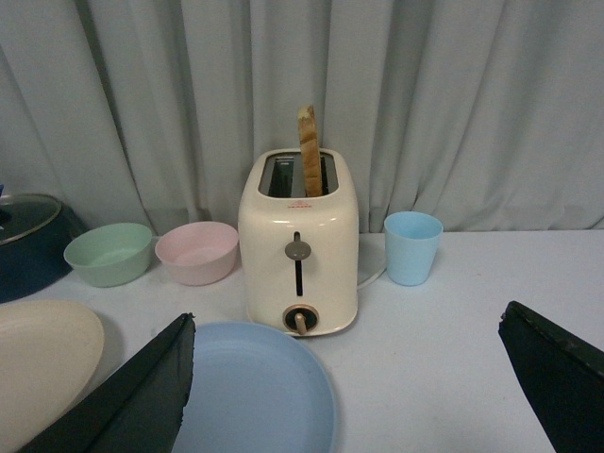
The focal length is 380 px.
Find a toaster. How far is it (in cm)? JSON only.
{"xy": [298, 240], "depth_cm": 36.3}
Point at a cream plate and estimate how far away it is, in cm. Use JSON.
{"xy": [51, 339], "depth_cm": 43.6}
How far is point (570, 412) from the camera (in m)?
0.07
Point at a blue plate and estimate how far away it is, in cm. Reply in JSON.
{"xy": [262, 396], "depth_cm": 37.0}
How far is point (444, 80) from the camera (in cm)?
47.8
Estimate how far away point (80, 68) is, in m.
0.47
